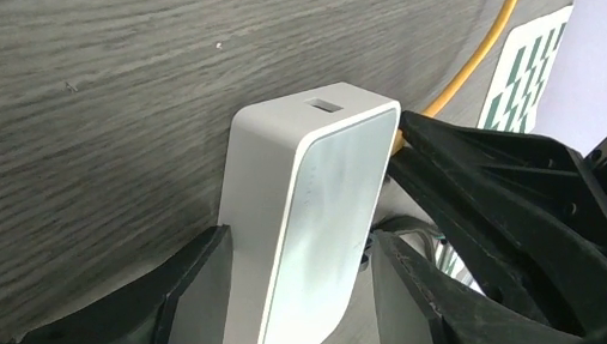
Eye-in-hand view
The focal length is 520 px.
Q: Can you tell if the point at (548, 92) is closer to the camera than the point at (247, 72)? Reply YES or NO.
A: NO
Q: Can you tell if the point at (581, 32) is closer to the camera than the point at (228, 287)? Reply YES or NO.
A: NO
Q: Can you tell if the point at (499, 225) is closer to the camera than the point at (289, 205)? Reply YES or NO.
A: NO
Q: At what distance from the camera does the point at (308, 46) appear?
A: Its depth is about 15.8cm.
